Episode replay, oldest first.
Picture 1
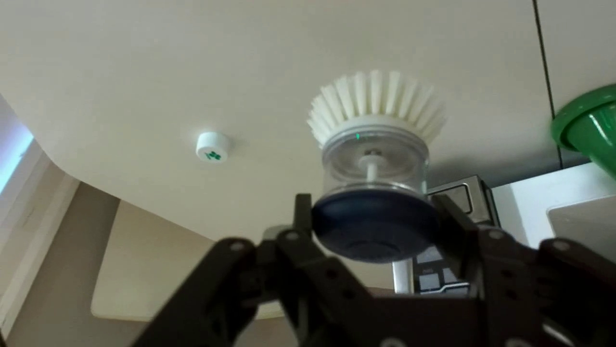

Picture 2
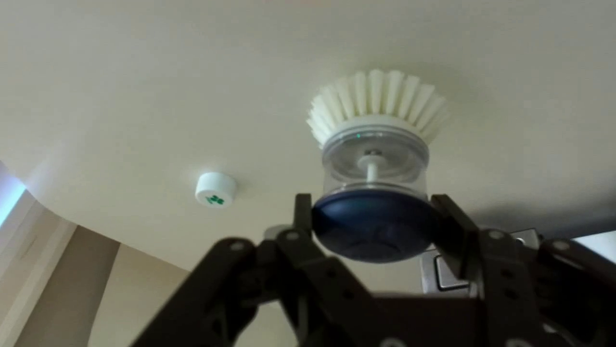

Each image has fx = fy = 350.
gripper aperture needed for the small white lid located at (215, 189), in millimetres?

31 millimeters

